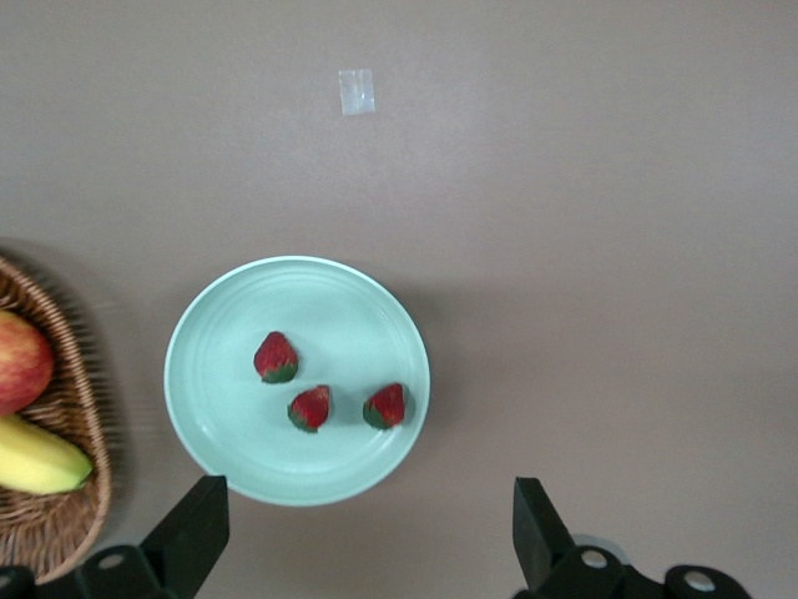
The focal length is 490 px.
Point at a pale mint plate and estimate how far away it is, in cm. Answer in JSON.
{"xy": [355, 340], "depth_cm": 38.1}
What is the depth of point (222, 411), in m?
0.383
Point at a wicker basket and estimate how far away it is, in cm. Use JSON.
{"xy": [48, 530], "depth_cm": 38.2}
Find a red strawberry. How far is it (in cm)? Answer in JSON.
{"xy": [276, 356], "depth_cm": 35.4}
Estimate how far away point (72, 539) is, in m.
0.374
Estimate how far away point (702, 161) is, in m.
0.373
